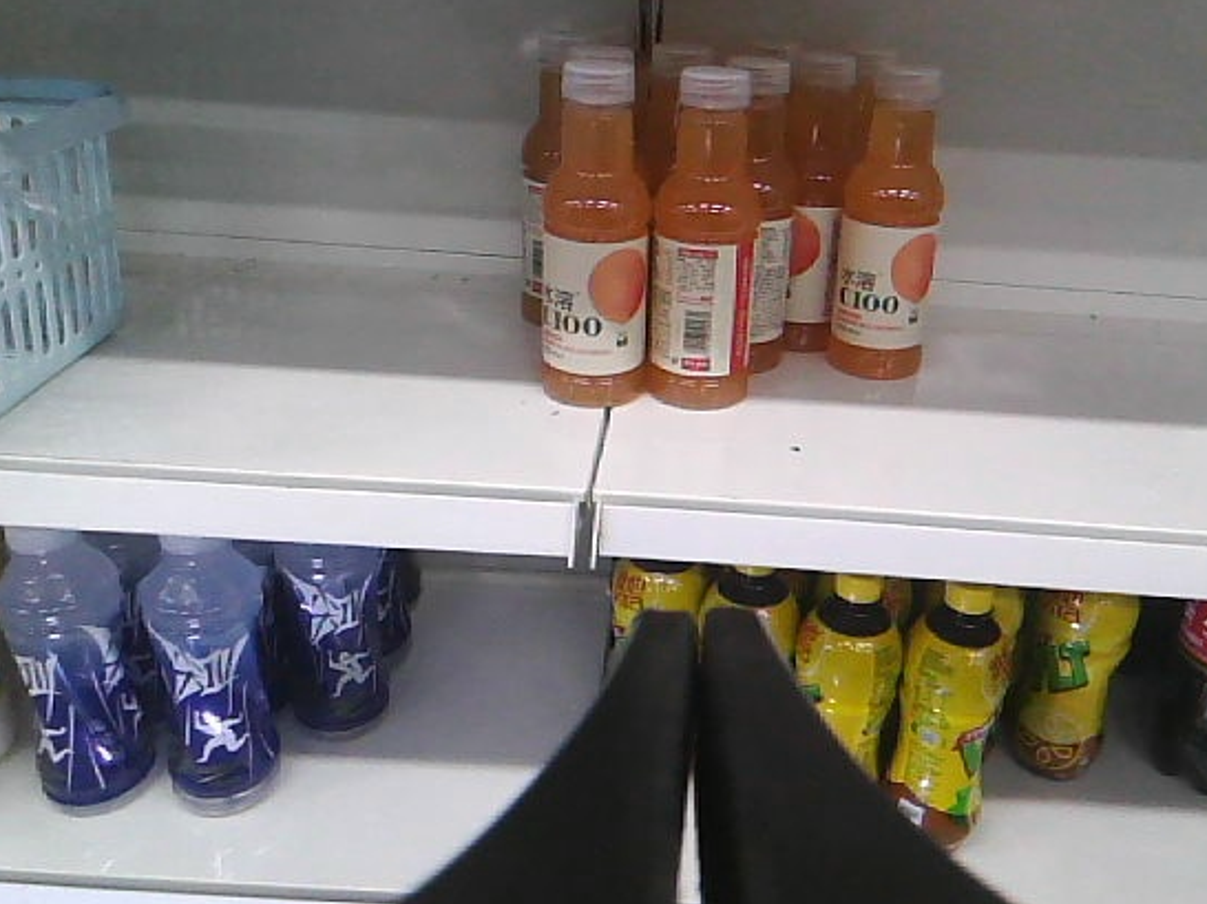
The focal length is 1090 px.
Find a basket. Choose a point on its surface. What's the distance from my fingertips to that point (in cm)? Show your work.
Where the fingertips would meet: at (696, 689), depth ≈ 12.0 cm
Basket: at (60, 297), depth ≈ 63.6 cm
Forward = object depth − fingertip depth = 63.6 − 12.0 = 51.6 cm
Right of the fingertips ≈ -36.5 cm
Down from the fingertips ≈ -9.9 cm
Straight-line distance = √(forward² + right² + down²) = √(51.6² + (-36.5)² + (-9.9)²) = 64.0 cm
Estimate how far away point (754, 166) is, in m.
0.643
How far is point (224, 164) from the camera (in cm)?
83.6
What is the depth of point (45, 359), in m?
0.630
